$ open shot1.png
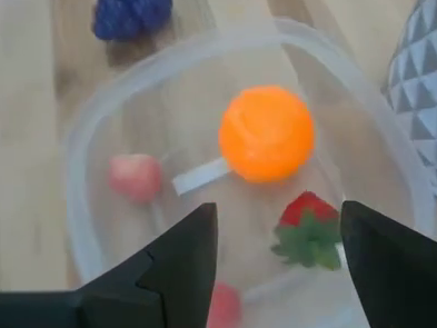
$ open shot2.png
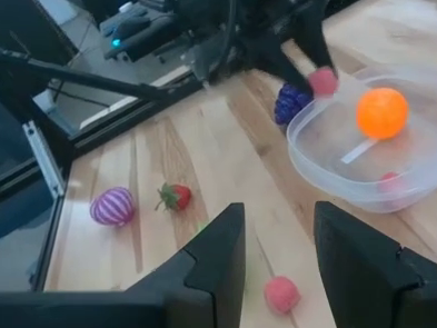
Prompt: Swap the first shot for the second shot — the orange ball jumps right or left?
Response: right

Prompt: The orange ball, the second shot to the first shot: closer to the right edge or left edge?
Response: left edge

